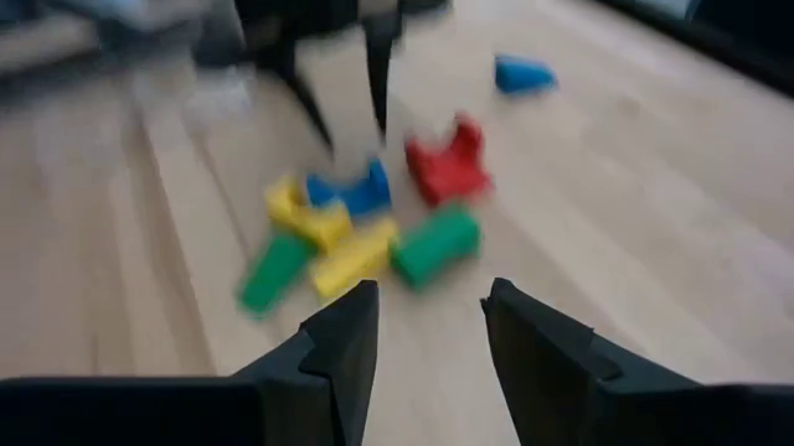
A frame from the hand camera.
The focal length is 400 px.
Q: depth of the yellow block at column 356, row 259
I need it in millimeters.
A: Looks like 283 millimeters.
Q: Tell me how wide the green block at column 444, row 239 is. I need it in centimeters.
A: That'd be about 3.0 centimeters.
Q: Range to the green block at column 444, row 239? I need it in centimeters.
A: I'd say 27.0 centimeters.
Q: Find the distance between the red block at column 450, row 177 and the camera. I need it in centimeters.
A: Its depth is about 31.8 centimeters.
